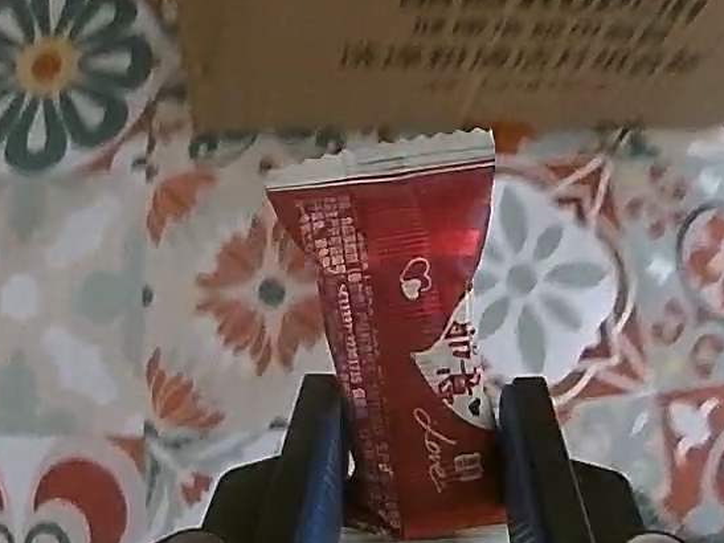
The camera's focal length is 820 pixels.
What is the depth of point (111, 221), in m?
0.289
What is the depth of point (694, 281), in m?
0.318
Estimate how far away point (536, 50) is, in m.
0.275
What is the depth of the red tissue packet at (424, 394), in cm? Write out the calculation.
Physical size ≈ 5.9 cm
Edge pixels: (376, 145), (451, 533)
Size in the image = sqrt((451 - 376)^2 + (533 - 145)^2) = 395 px
Depth = focal length * physical size / size in the image = 820 * 5.9 / 395 = 12.2 cm
